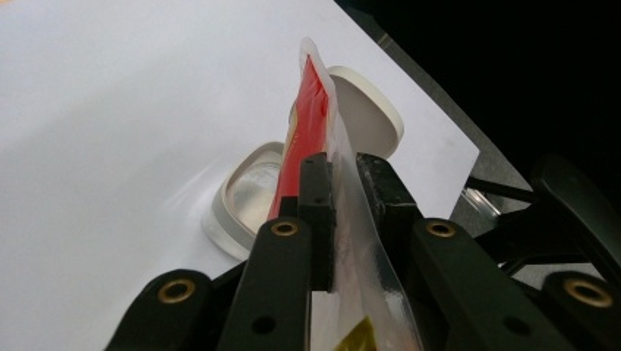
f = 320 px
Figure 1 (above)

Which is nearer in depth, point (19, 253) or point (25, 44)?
point (19, 253)
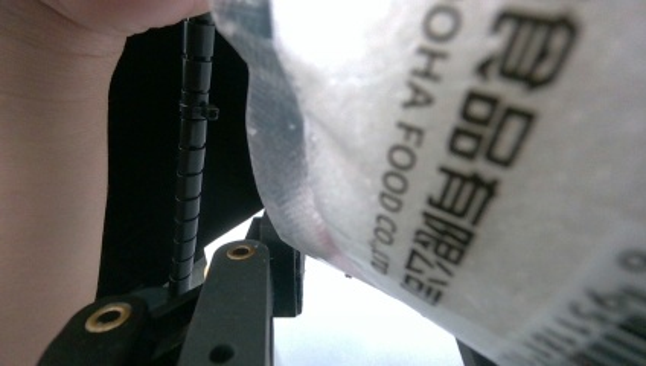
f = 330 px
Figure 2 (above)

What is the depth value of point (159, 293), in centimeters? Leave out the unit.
25.5
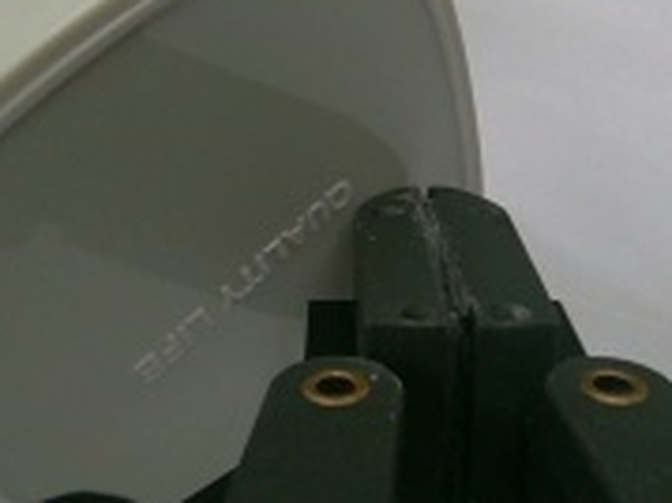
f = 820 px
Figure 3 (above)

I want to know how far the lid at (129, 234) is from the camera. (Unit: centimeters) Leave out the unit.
8.5
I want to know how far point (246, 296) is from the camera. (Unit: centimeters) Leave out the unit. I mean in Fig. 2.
7.2
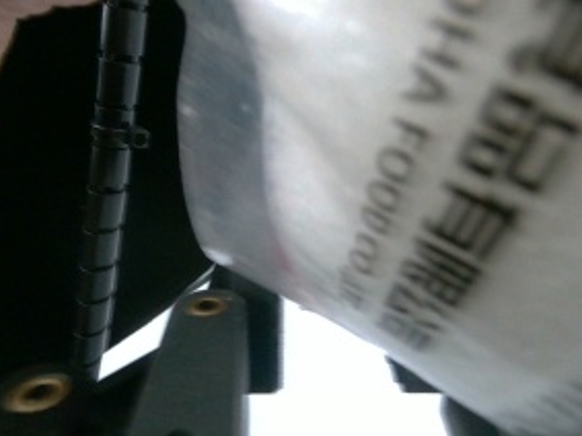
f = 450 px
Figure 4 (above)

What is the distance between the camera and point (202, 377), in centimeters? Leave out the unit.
6.6
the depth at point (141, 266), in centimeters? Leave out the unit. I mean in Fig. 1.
26.6
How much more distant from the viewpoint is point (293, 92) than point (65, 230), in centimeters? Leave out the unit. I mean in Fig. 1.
13.6
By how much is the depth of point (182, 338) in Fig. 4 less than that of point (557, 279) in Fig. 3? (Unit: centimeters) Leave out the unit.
17.1
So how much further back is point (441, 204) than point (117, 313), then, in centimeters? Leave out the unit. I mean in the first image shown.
17.8
